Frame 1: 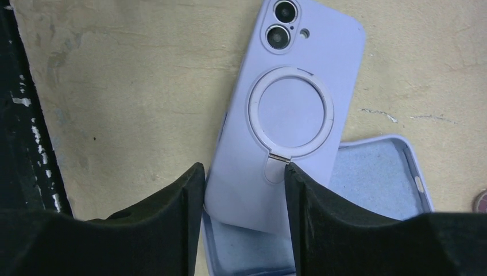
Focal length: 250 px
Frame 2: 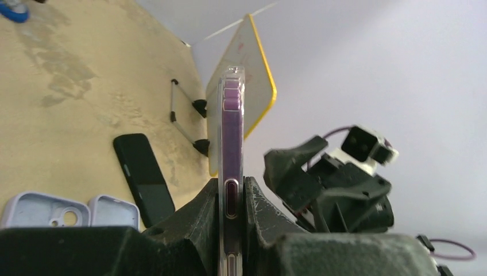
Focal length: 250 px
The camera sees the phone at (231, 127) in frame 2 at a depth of 3.9 inches.
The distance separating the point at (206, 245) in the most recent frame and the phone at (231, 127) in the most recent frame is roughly 1.7 inches.
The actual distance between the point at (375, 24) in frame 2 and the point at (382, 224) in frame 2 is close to 26.0 inches.
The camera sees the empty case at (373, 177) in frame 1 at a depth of 6.9 inches.
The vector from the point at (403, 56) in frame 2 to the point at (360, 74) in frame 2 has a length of 5.1 inches.
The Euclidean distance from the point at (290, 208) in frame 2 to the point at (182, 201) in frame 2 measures 10.4 inches.
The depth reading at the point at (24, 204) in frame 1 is 6.7 inches.
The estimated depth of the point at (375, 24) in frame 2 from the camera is 29.5 inches.
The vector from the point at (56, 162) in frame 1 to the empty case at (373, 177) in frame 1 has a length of 8.9 inches.
